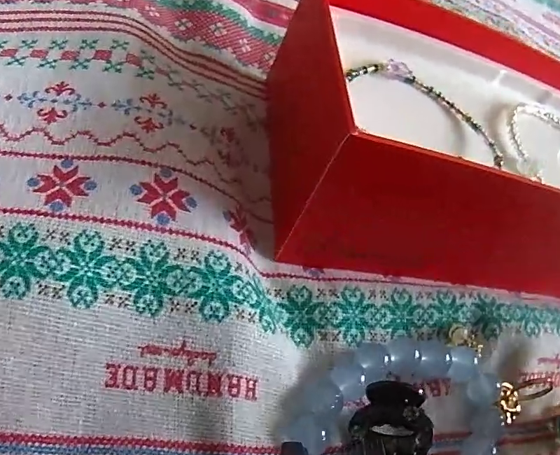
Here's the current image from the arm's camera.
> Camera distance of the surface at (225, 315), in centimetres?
Roughly 13.4 cm
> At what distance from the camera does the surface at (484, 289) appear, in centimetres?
Roughly 18.0 cm
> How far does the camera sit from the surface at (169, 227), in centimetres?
Roughly 13.7 cm
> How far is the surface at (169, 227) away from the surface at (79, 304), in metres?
Roughly 0.032 m
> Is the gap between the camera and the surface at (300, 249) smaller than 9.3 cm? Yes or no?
No
